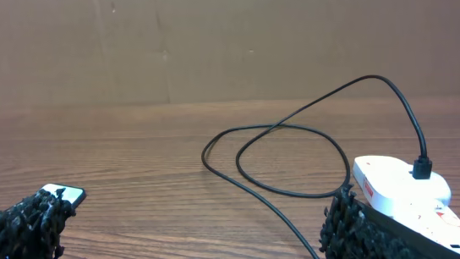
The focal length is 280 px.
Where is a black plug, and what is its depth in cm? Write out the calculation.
Position in the image: (422, 170)
Opposite edges: (420, 179), (424, 158)
Size in pixels = √((424 − 420)² + (179 − 158)²) = 21 px
True size ≈ 2.2 cm
Distance from the camera = focal length × true size / size in pixels = 280 × 2.2 / 21 = 29.3 cm
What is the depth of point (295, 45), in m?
0.55
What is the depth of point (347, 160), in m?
0.39
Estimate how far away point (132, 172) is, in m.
0.42
